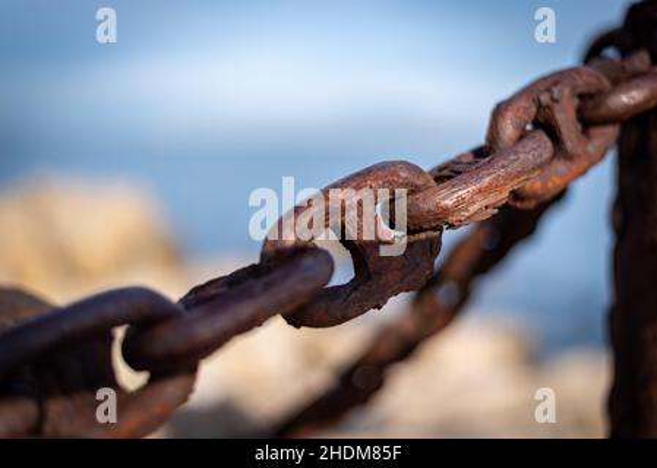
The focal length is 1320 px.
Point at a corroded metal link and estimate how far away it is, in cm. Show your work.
Position in the image: (228, 309)
Edges: (126, 360), (329, 258)
Apparent size = sqrt((329 - 126)^2 + (360 - 258)^2) = 227 px
Physical size: about 13.0 cm
Depth = focal length * physical size / apparent size = 1320 * 13.0 / 227 = 75.6 cm
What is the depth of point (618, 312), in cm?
101.9
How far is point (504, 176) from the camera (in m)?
0.850
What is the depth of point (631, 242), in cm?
100.0
